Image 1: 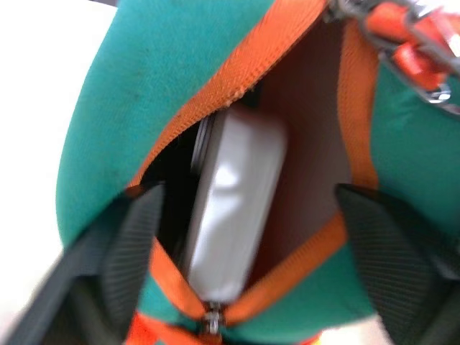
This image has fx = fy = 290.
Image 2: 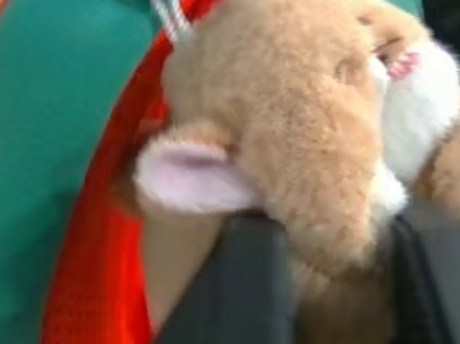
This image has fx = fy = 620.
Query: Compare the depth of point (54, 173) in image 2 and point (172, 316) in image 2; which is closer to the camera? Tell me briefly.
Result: Point (172, 316) in image 2, by the look of it.
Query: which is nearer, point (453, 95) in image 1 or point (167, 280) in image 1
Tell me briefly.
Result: Point (453, 95) in image 1.
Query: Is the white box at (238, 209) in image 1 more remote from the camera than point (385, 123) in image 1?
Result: yep
